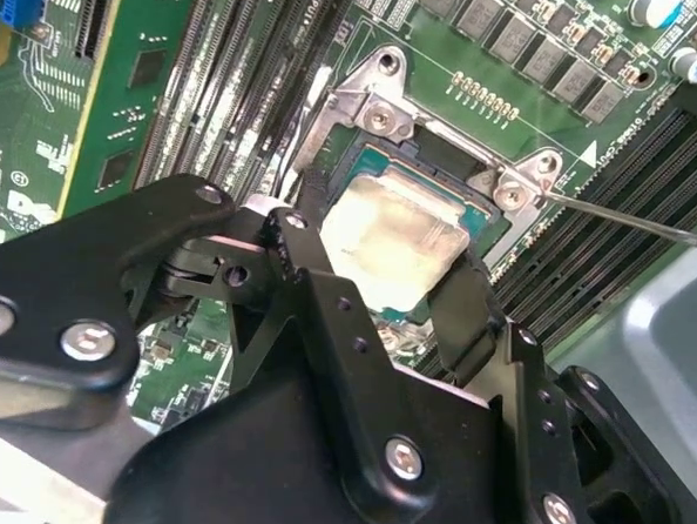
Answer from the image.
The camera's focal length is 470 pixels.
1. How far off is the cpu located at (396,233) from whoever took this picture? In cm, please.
14cm.
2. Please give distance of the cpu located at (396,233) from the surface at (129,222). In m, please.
0.08m.
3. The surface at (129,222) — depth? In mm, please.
84mm.
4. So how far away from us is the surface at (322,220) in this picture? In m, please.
0.12m.
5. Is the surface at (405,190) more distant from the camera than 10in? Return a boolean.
False
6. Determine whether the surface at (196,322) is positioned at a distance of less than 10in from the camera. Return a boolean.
True
